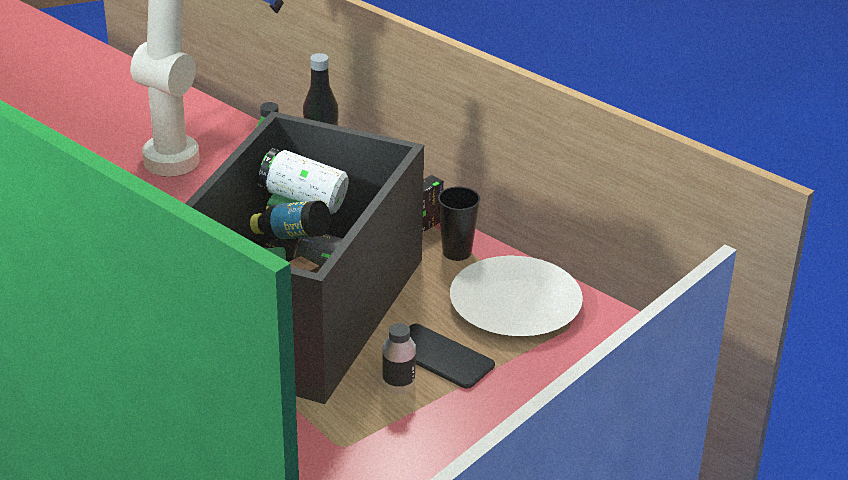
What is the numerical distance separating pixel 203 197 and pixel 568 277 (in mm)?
593

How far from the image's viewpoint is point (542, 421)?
6.350ft

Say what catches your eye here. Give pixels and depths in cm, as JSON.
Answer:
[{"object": "jar", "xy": [302, 179], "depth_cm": 231.5}, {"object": "cup", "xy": [458, 221], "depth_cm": 242.0}]

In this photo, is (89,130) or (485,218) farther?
(485,218)

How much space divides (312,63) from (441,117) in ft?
1.551

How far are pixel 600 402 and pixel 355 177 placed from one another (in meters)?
0.593

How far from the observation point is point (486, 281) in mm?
2419

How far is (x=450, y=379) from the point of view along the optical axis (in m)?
2.224

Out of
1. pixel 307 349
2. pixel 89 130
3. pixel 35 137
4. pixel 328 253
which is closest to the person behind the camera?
pixel 35 137

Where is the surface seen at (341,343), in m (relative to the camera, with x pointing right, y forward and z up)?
(-0.118, 2.190, -0.149)

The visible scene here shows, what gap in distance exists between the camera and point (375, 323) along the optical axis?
2.319 meters

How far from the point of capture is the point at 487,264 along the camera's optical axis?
8.005ft

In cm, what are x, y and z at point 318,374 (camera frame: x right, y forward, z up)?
(-14.9, 215.5, -19.0)

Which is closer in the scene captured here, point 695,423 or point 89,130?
point 695,423

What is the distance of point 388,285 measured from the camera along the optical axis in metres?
2.337

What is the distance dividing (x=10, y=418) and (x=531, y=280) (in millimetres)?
844

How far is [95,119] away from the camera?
2.817m

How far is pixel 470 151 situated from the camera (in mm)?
2943
